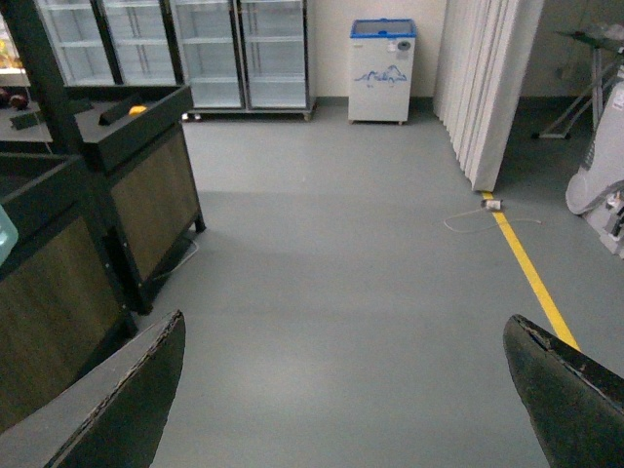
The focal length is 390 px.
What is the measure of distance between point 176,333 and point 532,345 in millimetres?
83

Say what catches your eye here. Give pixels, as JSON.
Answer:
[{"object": "small orange-yellow fruit", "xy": [137, 109]}, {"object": "chest freezer", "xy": [380, 68]}]

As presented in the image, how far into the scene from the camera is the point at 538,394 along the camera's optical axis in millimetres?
86

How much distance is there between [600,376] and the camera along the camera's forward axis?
0.245 feet

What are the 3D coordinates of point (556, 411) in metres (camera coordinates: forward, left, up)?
(0.081, -0.052, -0.037)

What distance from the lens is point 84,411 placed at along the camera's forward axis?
6.5cm

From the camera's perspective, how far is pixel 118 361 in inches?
3.04

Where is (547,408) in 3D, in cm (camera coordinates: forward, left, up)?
(8.4, -5.1, -3.7)

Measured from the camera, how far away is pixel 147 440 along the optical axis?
82 mm

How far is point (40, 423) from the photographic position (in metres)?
0.063

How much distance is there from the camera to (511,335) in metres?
0.097

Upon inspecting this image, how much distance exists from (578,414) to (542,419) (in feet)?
0.037

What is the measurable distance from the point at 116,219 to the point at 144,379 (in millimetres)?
1287

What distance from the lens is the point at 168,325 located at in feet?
0.292
